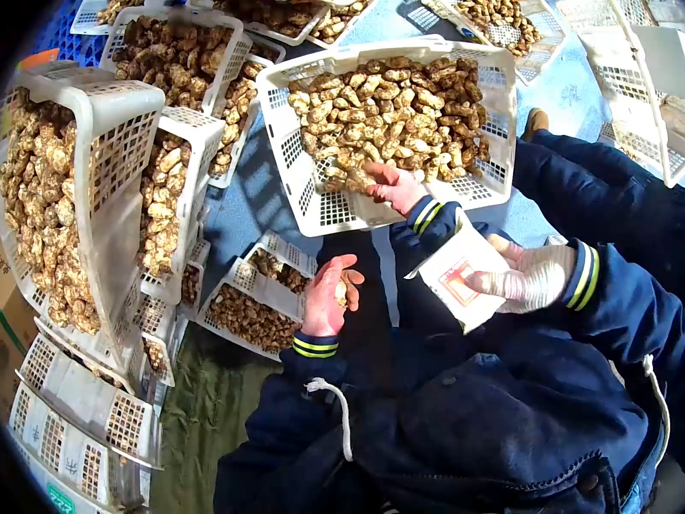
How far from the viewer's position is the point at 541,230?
1.088 m

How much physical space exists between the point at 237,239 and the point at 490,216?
44.54 inches

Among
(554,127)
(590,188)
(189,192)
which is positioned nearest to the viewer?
(189,192)

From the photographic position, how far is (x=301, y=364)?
1.133 feet

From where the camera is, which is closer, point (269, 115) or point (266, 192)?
point (269, 115)

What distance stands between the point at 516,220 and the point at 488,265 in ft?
3.621

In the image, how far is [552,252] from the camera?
0.218 meters

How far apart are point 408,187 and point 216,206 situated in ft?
2.852

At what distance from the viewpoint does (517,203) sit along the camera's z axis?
1.056m

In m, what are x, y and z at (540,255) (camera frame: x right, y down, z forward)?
(0.220, -0.002, 0.234)

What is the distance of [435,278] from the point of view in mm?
272

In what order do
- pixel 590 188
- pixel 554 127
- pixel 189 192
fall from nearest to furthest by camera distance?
pixel 189 192 < pixel 590 188 < pixel 554 127

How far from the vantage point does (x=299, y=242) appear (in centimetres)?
117.9

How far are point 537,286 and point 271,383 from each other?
36.1 centimetres

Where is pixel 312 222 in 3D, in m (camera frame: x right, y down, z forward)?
(-0.063, -0.073, 0.554)

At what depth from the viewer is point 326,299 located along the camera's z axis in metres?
0.369

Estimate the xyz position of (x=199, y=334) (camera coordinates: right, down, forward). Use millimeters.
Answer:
(-832, 439, 1306)

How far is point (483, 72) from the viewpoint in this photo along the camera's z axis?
1.323 ft

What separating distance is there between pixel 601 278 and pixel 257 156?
1010 mm

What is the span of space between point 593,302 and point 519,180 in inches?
22.31

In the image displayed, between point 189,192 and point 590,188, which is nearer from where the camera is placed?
point 189,192

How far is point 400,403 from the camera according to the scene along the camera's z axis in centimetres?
23.0
